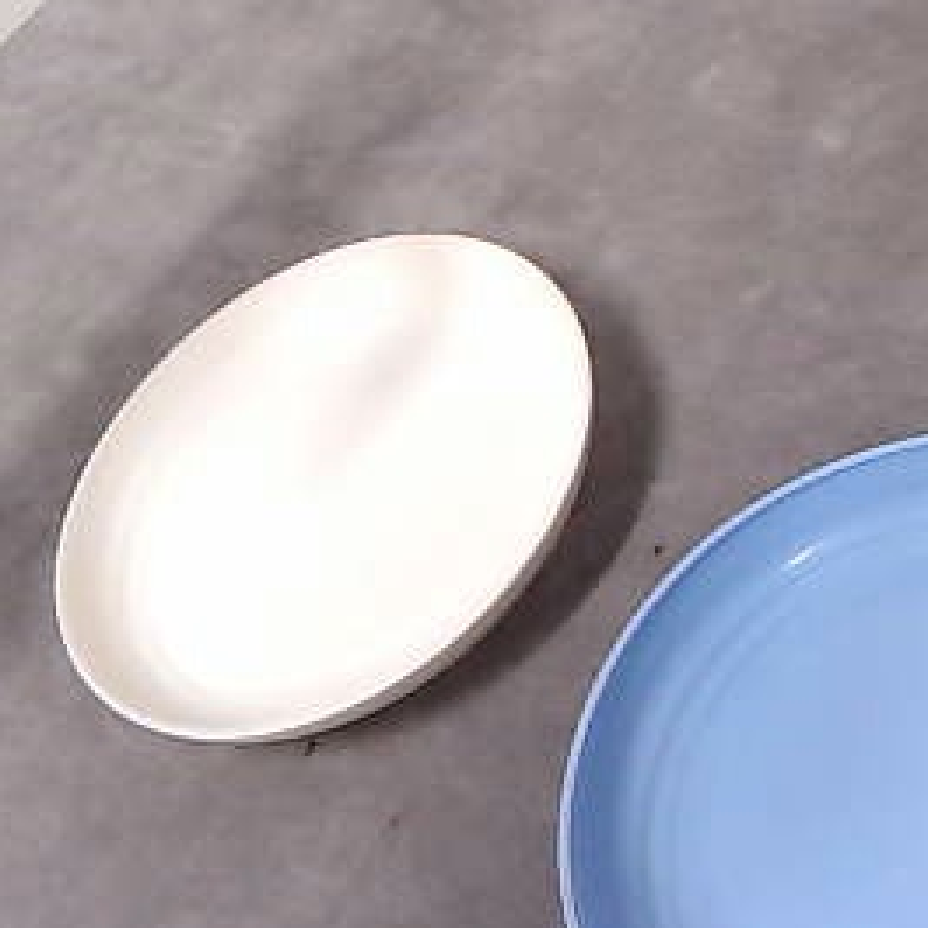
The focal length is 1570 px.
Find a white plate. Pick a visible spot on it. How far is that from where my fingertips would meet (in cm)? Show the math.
Where the fingertips would meet: pixel (471, 794), depth ≈ 12.3 cm
White plate: pixel (327, 492), depth ≈ 53.5 cm
Ahead = object depth - fingertip depth = 53.5 - 12.3 = 41.2 cm
Right of the fingertips ≈ -4.6 cm
Down from the fingertips ≈ -0.4 cm
Distance = √(ahead² + right² + down²) = √(41.2² + (-4.6)² + (-0.4)²) = 41.5 cm
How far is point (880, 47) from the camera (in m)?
0.55
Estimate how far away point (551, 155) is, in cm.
60.0
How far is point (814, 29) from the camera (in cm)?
57.4
